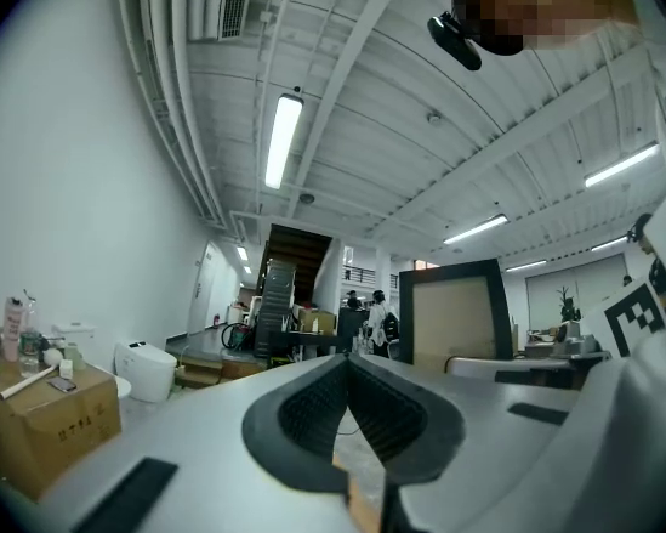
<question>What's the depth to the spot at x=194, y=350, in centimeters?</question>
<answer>242.7 centimeters.</answer>
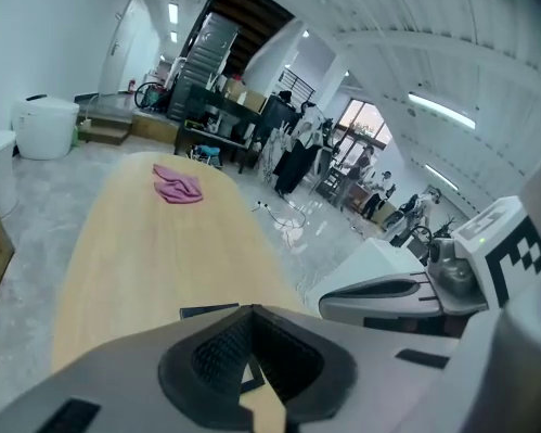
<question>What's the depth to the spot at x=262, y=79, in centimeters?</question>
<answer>241.2 centimeters.</answer>
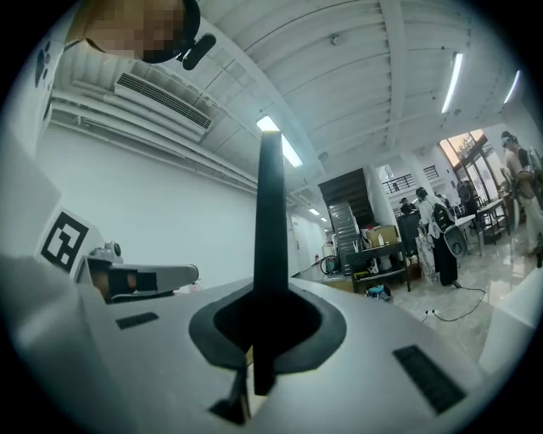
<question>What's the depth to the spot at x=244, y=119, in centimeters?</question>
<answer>150.3 centimeters.</answer>
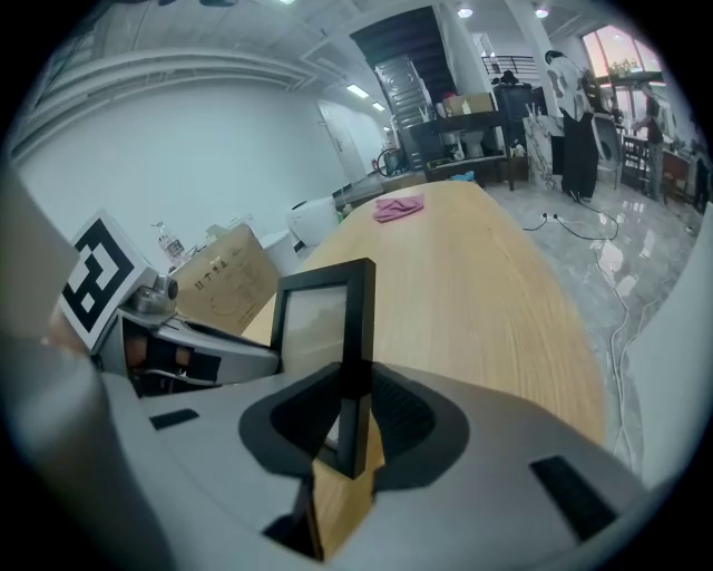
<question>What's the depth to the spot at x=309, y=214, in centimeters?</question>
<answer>176.5 centimeters.</answer>
